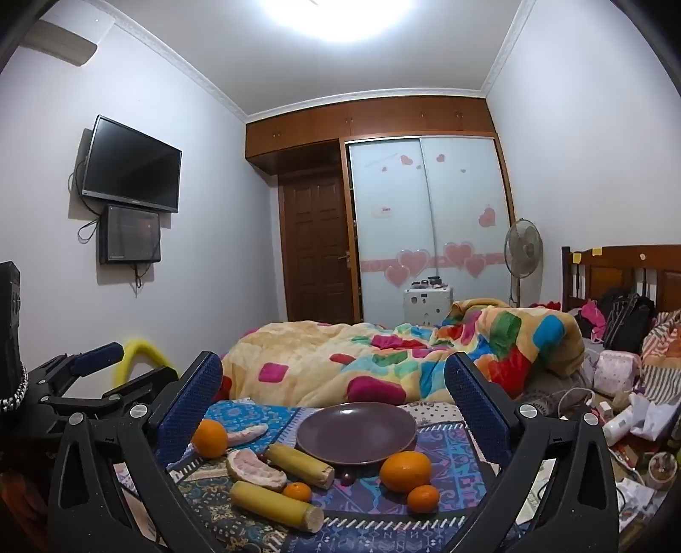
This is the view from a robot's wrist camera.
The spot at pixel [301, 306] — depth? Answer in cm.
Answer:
roughly 309.1 centimetres
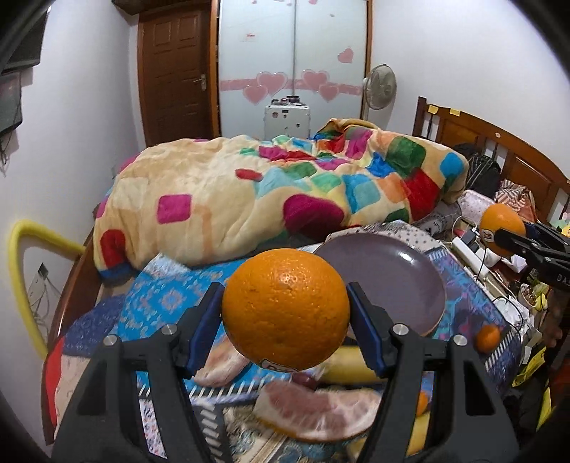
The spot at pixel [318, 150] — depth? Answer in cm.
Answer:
roughly 100.1 centimetres
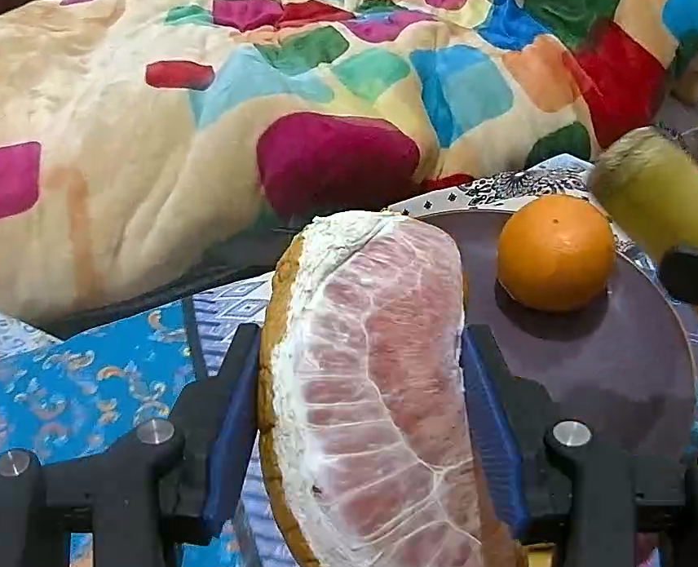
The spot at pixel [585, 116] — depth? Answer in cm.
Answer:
roughly 52.7 centimetres
